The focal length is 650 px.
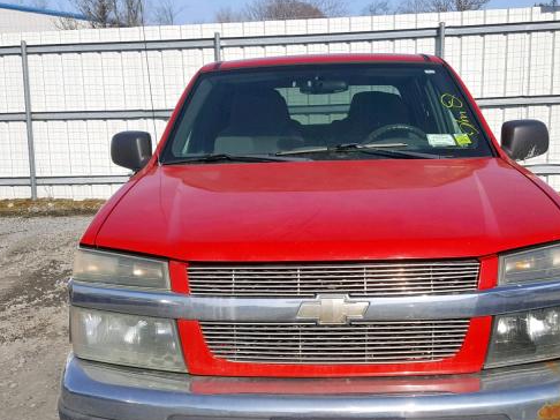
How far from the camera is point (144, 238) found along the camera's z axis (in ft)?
7.65

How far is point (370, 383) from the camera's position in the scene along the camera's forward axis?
216cm

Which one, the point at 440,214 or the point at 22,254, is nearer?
the point at 440,214

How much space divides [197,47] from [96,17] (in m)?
9.78

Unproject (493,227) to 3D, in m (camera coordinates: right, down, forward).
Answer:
(0.74, 0.06, 2.26)

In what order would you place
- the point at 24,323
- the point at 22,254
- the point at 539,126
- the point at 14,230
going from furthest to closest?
the point at 14,230
the point at 22,254
the point at 24,323
the point at 539,126

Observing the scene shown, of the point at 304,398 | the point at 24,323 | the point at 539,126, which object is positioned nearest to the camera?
the point at 304,398

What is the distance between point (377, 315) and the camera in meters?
2.15

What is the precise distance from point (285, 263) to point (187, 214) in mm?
497

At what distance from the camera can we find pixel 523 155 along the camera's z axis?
11.6 ft

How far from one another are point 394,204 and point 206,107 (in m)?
1.68

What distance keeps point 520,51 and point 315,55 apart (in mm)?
6785

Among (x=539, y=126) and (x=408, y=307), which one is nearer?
(x=408, y=307)

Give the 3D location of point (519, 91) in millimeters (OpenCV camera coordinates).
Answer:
(3585, -1768, 9862)

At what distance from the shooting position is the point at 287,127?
11.7ft

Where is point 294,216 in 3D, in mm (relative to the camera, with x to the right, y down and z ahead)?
(52, 23, 2333)

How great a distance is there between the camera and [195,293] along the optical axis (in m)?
2.22

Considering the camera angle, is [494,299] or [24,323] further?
[24,323]

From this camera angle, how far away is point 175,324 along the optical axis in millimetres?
2243

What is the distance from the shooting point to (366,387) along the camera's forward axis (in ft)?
7.00

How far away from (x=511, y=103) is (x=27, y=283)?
24.0 ft

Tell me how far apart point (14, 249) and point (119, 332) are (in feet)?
18.5

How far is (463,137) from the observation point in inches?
133
